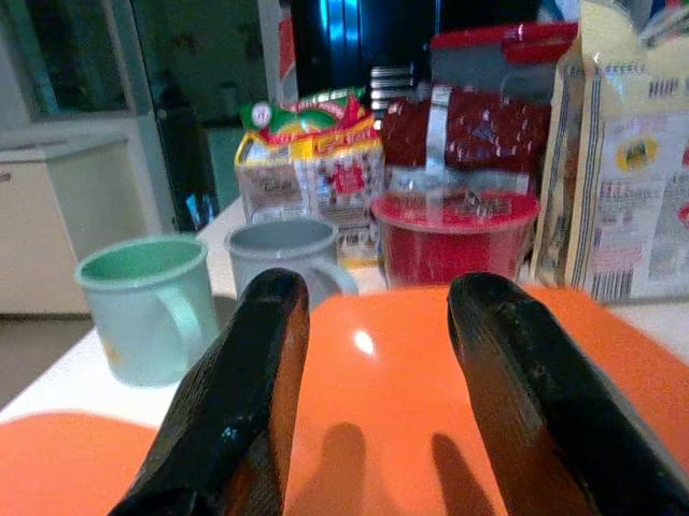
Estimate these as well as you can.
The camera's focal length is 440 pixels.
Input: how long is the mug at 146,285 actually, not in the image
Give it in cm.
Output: I'd put the mug at 146,285 at 10.5 cm.
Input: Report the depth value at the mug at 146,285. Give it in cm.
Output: Roughly 25.7 cm from the viewpoint.
